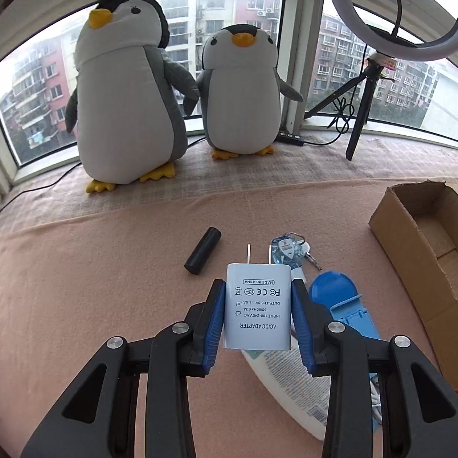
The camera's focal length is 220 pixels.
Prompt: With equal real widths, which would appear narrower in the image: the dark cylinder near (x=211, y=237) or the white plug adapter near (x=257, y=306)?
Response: The dark cylinder

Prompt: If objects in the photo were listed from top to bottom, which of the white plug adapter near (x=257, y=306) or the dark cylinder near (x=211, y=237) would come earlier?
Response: The dark cylinder

